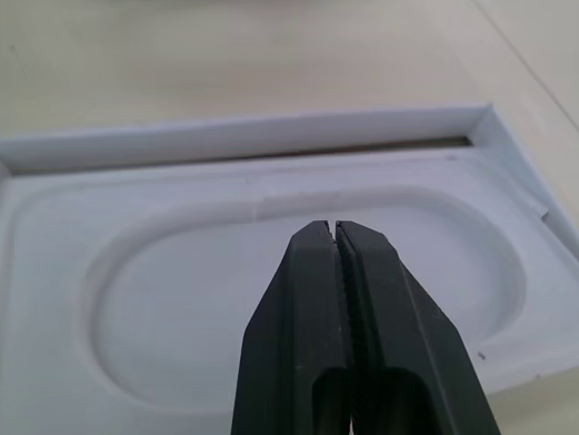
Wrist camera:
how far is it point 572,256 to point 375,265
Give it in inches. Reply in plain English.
Around 4.1 inches.

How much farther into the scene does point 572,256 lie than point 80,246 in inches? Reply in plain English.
That's about 1.2 inches.

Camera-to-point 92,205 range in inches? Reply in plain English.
It's roughly 4.6 inches from the lens.

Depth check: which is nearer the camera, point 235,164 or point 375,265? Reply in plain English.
Point 375,265 is closer to the camera.

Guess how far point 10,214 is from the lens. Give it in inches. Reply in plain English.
About 4.4 inches from the camera.

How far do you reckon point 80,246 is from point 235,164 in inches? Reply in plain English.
Straight line: 1.9 inches.

